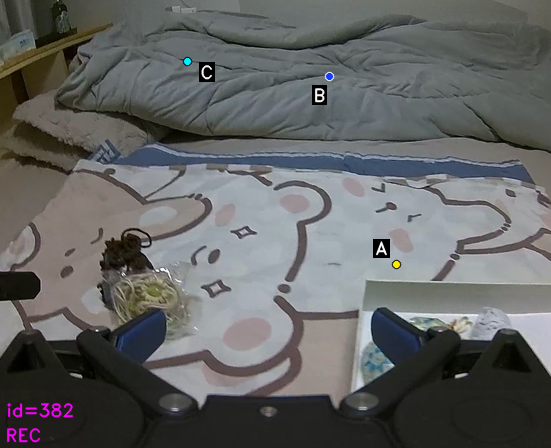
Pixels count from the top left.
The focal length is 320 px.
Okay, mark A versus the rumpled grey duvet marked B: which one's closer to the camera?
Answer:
Mark A
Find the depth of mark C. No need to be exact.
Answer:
Roughly 72 cm
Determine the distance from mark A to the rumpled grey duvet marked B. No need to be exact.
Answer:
Roughly 53 cm
